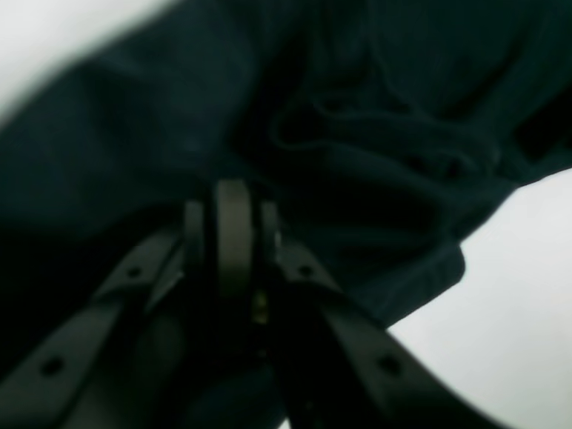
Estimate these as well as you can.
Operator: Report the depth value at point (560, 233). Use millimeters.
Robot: Approx. 220 millimetres.
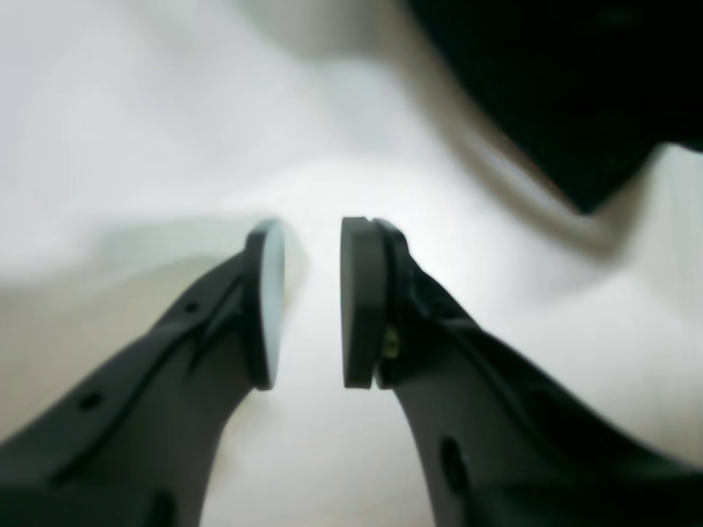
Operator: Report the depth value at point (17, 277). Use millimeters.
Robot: Approx. 106 millimetres.
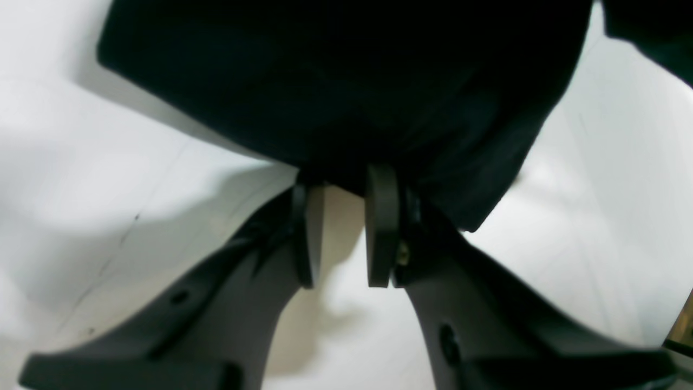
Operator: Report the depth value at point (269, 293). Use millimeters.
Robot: Approx. 82 millimetres.
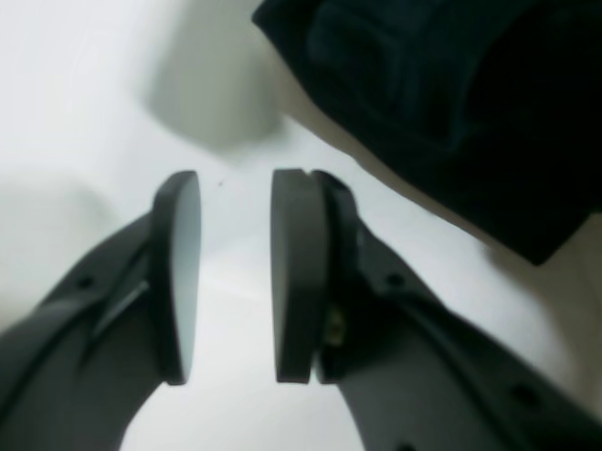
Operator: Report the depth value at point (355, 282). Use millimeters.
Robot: Approx. 88 millimetres.
